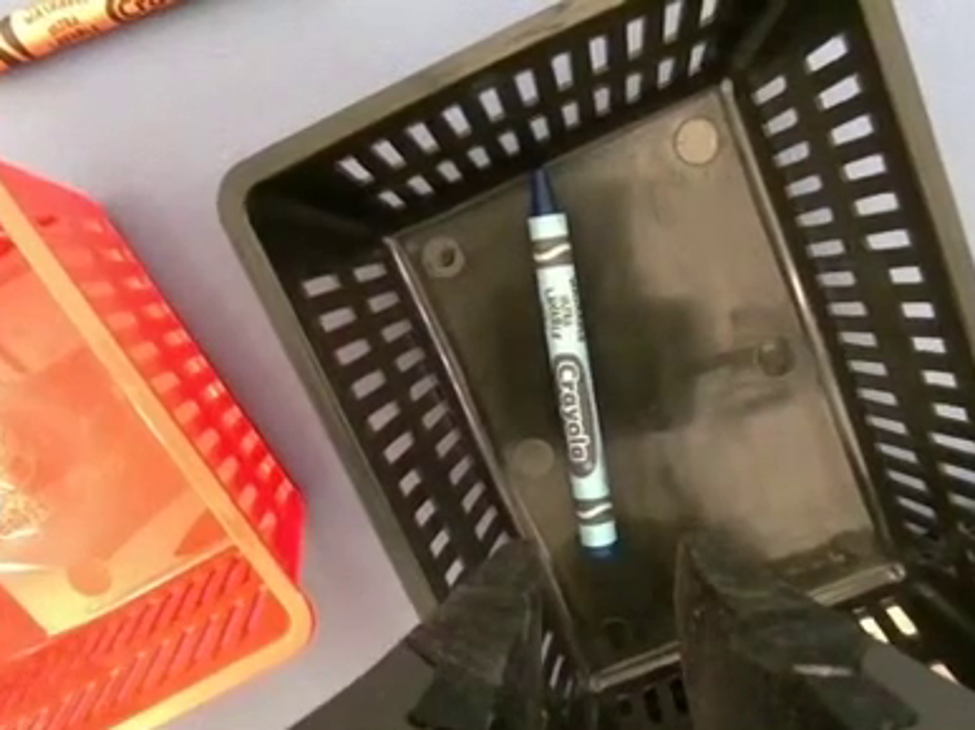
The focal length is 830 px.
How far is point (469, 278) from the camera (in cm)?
18.8
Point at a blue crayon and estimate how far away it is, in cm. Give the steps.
Location: (570, 398)
Edge pixels: (538, 175), (601, 552)
Size in pixels = √((601 − 538)² + (552 − 175)²) = 382 px
Real size ≈ 8.6 cm
Distance = focal length × real size ÷ size in pixels = 830 × 8.6 ÷ 382 = 18.7 cm
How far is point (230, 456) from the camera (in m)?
0.173
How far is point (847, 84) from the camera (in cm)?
13.8
